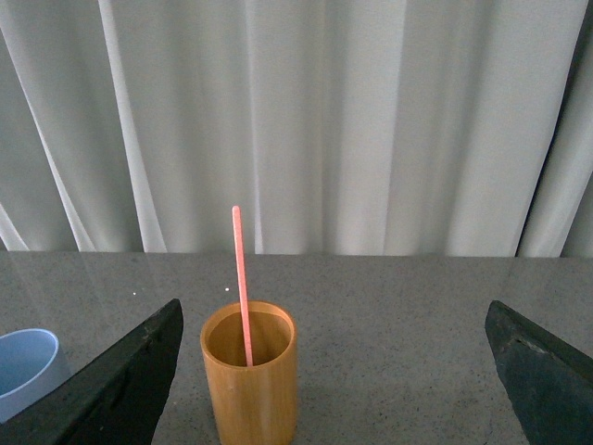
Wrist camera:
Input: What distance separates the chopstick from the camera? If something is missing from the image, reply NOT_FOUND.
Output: About 334 millimetres
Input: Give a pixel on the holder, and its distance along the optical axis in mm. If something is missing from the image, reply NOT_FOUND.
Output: x=249, y=373, 281 millimetres
